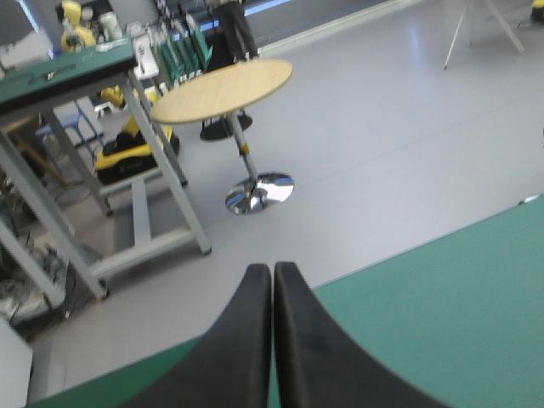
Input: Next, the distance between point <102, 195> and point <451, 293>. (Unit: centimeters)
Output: About 284.9 cm.
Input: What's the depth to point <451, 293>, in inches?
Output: It's roughly 22.8 in from the lens.
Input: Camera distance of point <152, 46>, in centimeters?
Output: Approximately 350.3 cm.
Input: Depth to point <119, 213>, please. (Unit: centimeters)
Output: Depth: 296.6 cm.
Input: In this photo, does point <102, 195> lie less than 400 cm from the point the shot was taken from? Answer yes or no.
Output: yes
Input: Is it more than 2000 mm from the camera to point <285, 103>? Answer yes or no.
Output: yes
